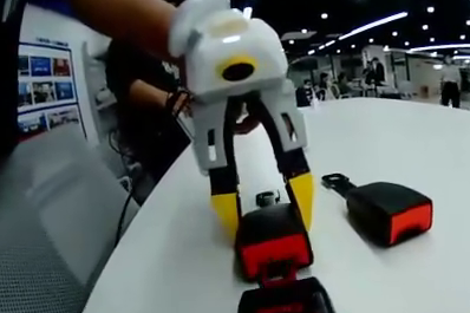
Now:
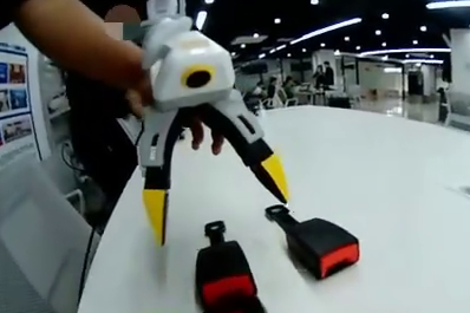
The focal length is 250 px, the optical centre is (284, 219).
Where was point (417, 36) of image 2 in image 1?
[464, 30]
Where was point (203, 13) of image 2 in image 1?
[249, 9]
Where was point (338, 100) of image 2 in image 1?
[390, 96]
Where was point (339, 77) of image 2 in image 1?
[390, 73]
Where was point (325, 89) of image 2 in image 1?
[376, 85]
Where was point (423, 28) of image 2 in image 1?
[469, 23]
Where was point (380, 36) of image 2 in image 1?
[428, 30]
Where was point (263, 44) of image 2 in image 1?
[312, 40]
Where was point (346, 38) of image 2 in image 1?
[394, 33]
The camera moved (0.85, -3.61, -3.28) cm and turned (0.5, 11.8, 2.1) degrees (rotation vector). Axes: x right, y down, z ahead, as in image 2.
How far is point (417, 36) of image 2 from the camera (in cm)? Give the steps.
Same point in image 1: (464, 30)
Lens distortion: too large to triangulate
Depth by eye ≈ 421.3 cm
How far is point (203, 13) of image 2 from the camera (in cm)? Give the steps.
Same point in image 1: (249, 9)
Lens distortion: too large to triangulate
Depth by eye ≈ 317.4 cm
